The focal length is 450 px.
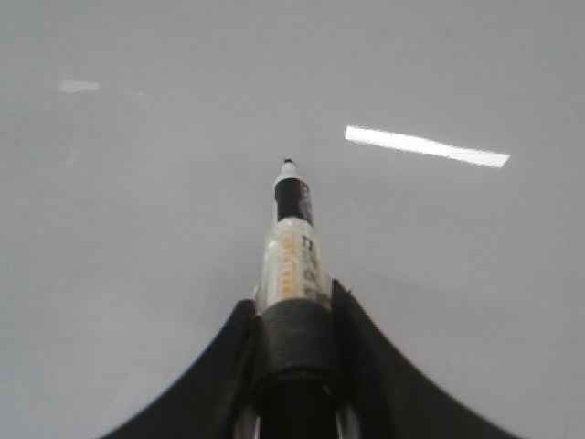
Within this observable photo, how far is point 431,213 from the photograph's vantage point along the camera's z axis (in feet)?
0.84

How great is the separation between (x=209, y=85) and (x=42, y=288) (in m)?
0.17

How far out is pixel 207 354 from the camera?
86 millimetres

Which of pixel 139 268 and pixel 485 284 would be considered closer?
pixel 485 284

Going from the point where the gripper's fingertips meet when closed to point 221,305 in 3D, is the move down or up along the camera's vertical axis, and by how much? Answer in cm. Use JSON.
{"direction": "down", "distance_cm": 2.7}

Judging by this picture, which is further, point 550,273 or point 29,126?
point 29,126

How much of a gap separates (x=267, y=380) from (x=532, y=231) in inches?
8.55

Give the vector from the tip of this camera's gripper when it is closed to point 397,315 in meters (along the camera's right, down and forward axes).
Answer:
(0.059, 0.030, 0.143)

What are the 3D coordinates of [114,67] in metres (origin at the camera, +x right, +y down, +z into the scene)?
(-0.110, -0.089, 0.285)

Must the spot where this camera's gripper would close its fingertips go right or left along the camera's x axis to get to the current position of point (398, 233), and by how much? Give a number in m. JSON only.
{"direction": "right", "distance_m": 0.059}

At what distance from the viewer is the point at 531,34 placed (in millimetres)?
244

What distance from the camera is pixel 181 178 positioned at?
0.28 metres

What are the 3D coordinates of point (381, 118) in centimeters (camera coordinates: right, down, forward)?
(5.3, -5.2, 26.0)

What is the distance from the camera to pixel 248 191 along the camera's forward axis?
0.27m

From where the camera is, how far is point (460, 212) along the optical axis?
0.831 ft

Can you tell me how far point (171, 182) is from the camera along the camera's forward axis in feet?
0.92

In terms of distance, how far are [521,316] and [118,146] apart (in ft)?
0.84

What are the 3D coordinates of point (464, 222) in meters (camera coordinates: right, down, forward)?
(0.098, 0.008, 0.253)

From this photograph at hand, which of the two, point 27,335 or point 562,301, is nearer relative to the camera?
point 562,301

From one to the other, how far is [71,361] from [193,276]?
4.00 inches

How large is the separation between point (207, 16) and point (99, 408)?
0.844 feet

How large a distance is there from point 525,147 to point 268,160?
5.64 inches

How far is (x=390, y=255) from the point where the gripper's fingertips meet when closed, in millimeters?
154

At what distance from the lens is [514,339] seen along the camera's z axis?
9.83 inches

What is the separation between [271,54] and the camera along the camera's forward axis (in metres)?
0.27
